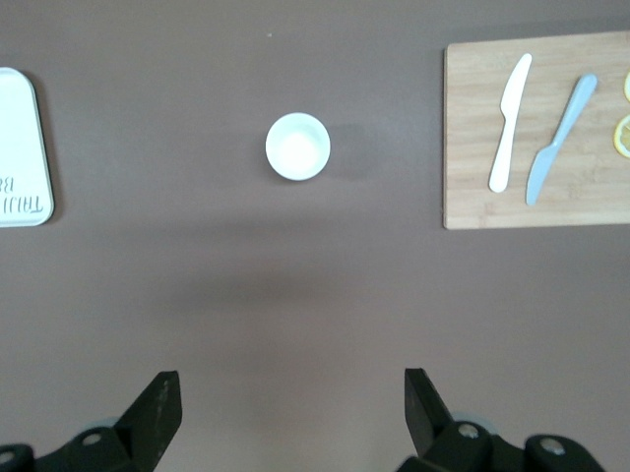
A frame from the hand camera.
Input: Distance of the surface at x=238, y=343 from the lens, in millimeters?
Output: I'd say 580 mm.
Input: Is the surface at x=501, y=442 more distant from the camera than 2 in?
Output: Yep.
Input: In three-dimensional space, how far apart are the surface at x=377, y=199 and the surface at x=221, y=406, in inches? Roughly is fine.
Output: It's about 16 in.
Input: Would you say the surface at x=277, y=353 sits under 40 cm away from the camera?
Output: Nope.
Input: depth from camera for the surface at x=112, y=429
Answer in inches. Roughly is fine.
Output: Estimated at 4 in.
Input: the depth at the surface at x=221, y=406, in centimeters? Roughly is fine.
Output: Roughly 60 cm.
